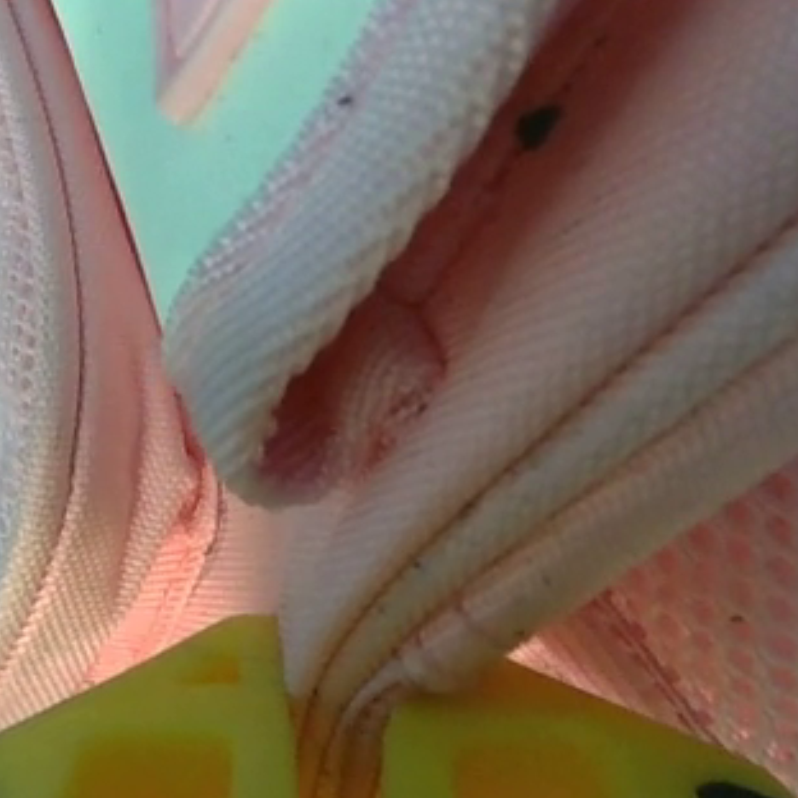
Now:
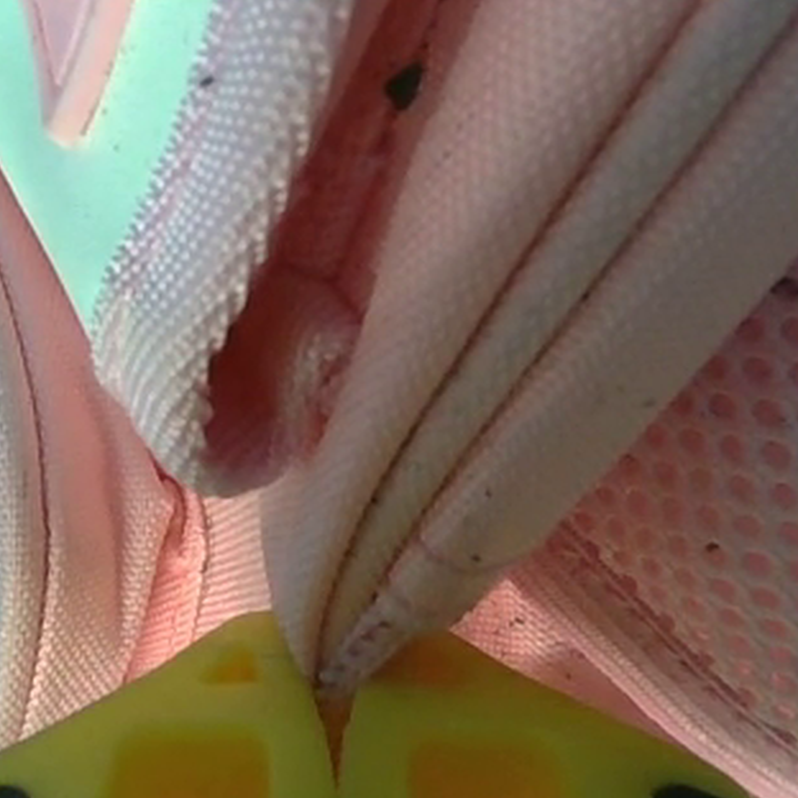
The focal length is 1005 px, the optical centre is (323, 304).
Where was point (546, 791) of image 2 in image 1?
on the gripper
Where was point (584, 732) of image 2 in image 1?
on the gripper
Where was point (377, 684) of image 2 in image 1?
on the gripper
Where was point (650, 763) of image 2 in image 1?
on the gripper
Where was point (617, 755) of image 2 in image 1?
on the gripper
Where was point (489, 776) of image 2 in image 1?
on the gripper
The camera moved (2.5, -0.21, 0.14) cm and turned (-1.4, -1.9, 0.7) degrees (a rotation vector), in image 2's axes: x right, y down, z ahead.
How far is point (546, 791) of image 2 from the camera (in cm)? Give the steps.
Match in image 1: it moves with the camera, so can't triangulate
Depth ≈ 6.3 cm
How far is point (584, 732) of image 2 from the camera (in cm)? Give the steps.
Match in image 1: it moves with the camera, so can't triangulate
Depth ≈ 6.9 cm
